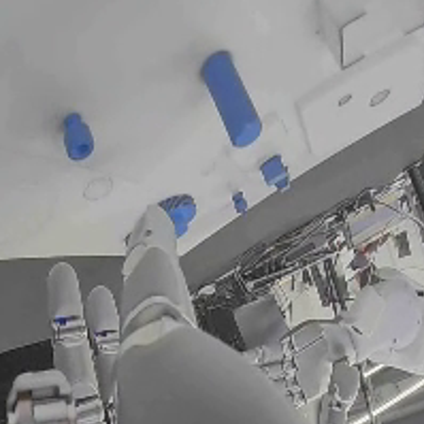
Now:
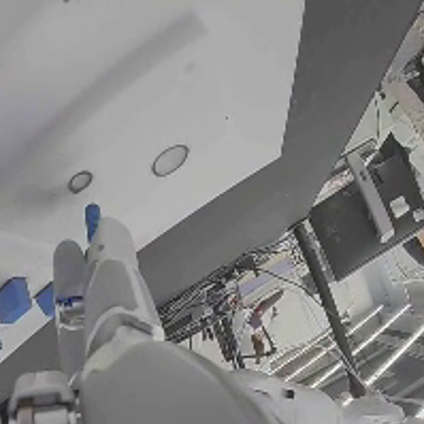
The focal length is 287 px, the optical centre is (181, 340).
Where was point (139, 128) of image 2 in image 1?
[376, 77]
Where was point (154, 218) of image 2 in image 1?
[347, 135]
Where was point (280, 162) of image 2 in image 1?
[418, 109]
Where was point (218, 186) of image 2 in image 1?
[384, 120]
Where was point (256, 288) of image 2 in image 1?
[366, 228]
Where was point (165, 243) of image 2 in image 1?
[335, 160]
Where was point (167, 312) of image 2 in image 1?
[297, 236]
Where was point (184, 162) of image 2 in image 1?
[380, 100]
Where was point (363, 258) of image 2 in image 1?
out of view
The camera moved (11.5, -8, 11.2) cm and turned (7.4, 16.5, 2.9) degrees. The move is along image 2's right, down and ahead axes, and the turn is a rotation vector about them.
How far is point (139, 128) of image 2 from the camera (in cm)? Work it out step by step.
Match in image 1: (376, 77)
Lens distortion: too large to triangulate
Depth ≈ 11.4 cm
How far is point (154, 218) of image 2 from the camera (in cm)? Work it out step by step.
Match in image 1: (347, 135)
Lens distortion: too large to triangulate
Depth ≈ 21.2 cm
